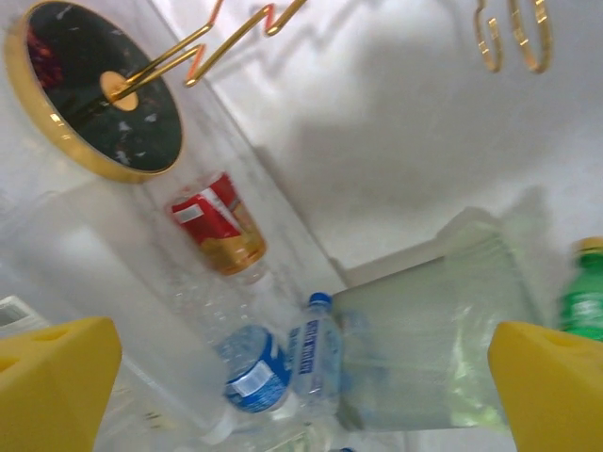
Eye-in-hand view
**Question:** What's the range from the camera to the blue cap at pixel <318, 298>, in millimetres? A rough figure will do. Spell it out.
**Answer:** Five hundred ten millimetres

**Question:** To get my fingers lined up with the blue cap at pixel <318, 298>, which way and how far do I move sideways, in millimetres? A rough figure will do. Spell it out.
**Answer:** Right nineteen millimetres

